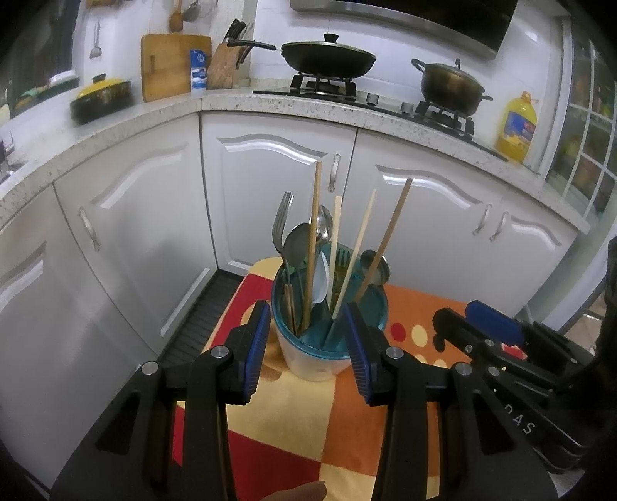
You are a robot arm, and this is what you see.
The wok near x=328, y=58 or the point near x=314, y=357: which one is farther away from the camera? the wok
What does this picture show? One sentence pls A wrist or gripper camera view of a kitchen, with the gripper's black fingers in front of a cup of utensils and chopsticks on a colorful surface.
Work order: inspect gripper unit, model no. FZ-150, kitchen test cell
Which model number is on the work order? The model number is FZ-150.
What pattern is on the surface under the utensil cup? It has blocks of red, orange and cream/yellow, with some round dots.
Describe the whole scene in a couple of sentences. A cup full of spoons, a fork-like utensil and chopsticks stands on a colorful surface, with black gripper fingers in the foreground. Behind it are light cabinets and a curved counter with a gas stove holding a lidded pan and a pot. A cutting board, knives and a bottle of yellow liquid are also on the counter.
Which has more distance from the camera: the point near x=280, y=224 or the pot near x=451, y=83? the pot
